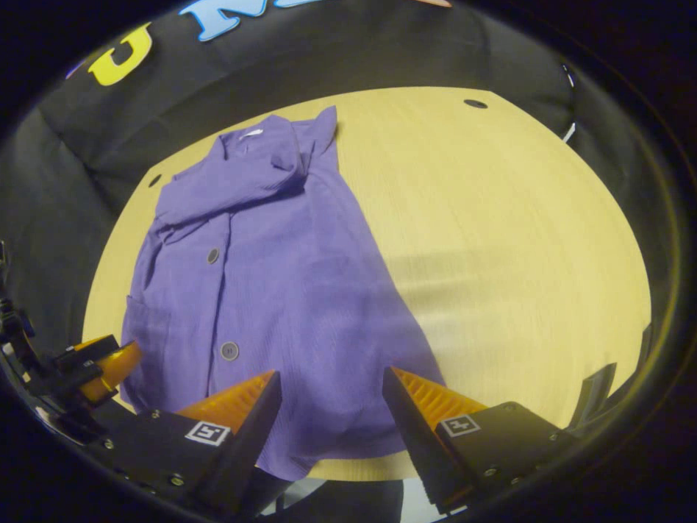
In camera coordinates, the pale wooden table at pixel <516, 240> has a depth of 19 cm.
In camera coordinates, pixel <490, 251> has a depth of 20 cm.
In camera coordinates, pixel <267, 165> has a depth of 31 cm.
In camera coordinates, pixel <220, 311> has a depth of 21 cm.
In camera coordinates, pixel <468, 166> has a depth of 25 cm.
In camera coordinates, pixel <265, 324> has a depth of 19 cm.
